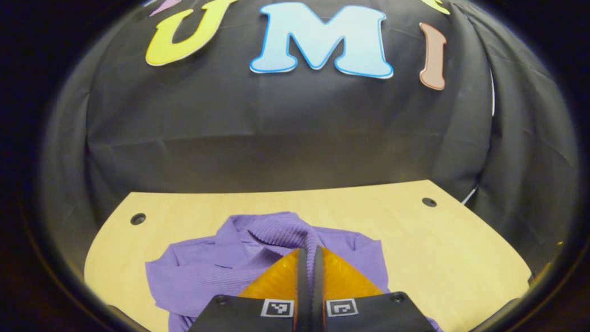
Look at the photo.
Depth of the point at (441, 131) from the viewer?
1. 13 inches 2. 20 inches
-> 2
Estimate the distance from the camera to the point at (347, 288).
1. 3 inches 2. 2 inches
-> 1
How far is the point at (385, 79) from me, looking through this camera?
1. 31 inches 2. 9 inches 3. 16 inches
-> 3
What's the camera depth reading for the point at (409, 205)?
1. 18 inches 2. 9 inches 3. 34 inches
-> 1
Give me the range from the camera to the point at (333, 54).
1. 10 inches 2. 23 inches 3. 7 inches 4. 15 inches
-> 4
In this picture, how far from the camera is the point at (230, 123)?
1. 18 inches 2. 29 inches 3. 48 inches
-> 1
